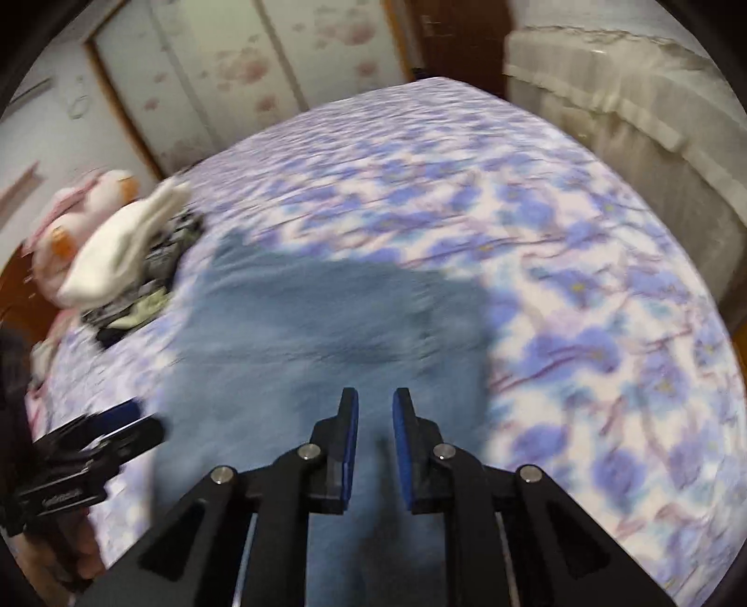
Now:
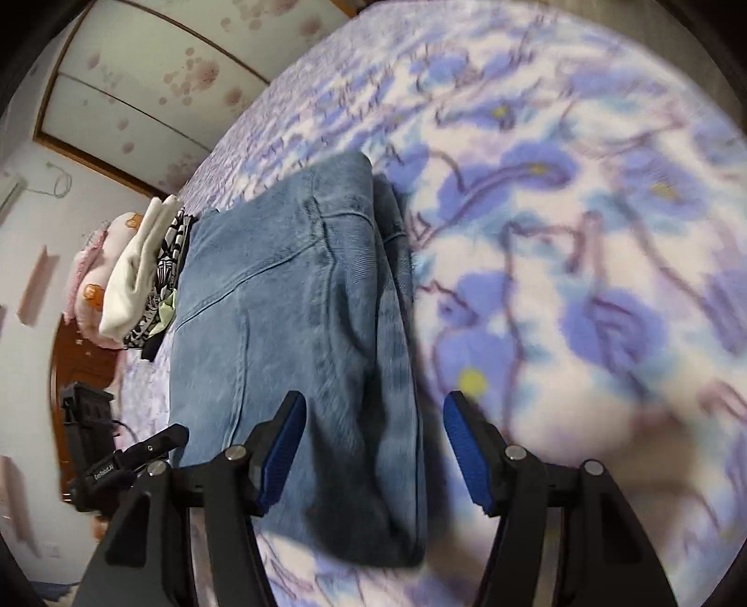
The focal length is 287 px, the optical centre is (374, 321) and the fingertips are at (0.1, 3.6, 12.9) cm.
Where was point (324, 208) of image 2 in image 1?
[445, 330]
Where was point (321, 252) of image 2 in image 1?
[428, 372]
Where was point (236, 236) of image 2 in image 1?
[295, 293]
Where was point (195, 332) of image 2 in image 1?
[215, 380]
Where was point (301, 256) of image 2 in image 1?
[399, 364]
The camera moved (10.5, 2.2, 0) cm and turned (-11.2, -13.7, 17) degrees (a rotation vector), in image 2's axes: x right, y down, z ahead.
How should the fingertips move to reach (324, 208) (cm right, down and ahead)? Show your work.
In image 1: (445, 330)
Lens distortion: small
Corrected for the turn = (445, 330) rotated by (11.2, 13.7, -17) degrees = (516, 237)
Shift in x = 516 - 324 = 192 px
Pixels from centre = 516 - 374 = 142 px
Depth = (focal length * move right - pixels from centre * move ahead) / shift = (287 * 10.5 - 142 * 0) / 192 = (3013.5 - 0) / 192 = 3013.5 / 192 = 15.7 cm
Right of the camera ~ -2.9 cm
Down from the camera ~ -6.6 cm
Offset = (right, down, depth) - fingertips = (-2.9, -6.6, 15.7) - (0.1, 3.6, 12.9) = (-3.0, -10.2, 2.8) cm
Between the fingers? no
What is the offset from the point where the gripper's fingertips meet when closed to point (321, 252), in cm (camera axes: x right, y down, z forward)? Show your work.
In image 1: (428, 372)
Lens distortion: small
Corrected for the turn = (428, 372) rotated by (11.2, 13.7, -17) degrees = (507, 288)
Shift in x = 507 - 321 = 186 px
Pixels from centre = 507 - 374 = 133 px
Depth = (focal length * move right - pixels from centre * move ahead) / shift = (287 * 10.5 - 133 * 0) / 186 = (3013.5 - 0) / 186 = 3013.5 / 186 = 16.2 cm
Right of the camera ~ -3.1 cm
Down from the camera ~ -4.0 cm
Offset = (right, down, depth) - fingertips = (-3.1, -4.0, 16.2) - (0.1, 3.6, 12.9) = (-3.2, -7.6, 3.3) cm
Between the fingers? no
